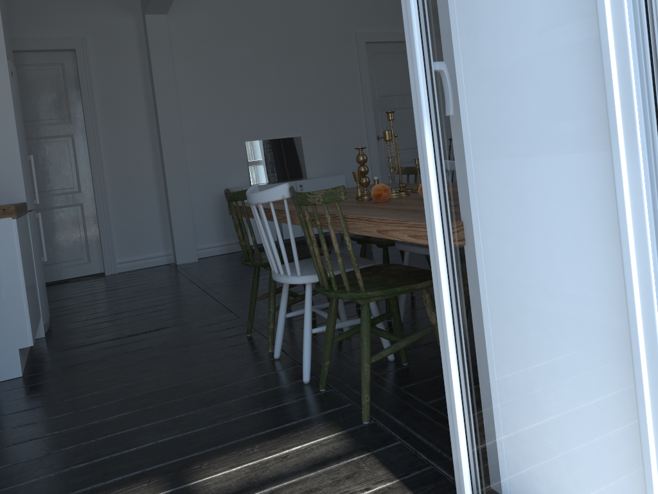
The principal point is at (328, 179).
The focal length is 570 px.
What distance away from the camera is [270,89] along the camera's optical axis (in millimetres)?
6682

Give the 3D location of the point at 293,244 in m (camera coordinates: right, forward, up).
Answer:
(-0.15, 2.38, -0.27)

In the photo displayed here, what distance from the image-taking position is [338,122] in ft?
23.1

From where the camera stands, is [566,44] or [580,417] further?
[566,44]

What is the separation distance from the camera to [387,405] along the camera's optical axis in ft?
6.75

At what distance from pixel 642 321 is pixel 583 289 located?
1568cm

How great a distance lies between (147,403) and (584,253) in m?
14.9

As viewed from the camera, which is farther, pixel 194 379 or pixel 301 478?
pixel 194 379

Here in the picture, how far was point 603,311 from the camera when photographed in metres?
14.8

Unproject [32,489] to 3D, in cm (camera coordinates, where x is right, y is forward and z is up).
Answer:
(-93, 177, -97)

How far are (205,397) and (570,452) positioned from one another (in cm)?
1393

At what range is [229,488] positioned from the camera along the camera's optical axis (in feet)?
5.40

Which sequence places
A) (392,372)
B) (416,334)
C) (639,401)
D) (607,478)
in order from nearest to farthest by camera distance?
1. (639,401)
2. (416,334)
3. (392,372)
4. (607,478)

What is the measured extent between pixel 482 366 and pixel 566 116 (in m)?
7.10

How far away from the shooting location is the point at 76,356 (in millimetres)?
3139

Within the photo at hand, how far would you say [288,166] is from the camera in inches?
265

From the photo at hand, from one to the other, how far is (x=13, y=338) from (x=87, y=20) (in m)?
3.97

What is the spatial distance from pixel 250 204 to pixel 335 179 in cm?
387

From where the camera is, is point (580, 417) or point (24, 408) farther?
point (580, 417)

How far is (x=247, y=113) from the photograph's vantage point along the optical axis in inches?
258

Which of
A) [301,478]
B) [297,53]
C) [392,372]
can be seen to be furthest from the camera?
[297,53]

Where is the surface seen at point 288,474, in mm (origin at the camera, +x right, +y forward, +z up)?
(-120, 1685, -877)

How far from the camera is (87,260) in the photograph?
19.3 feet
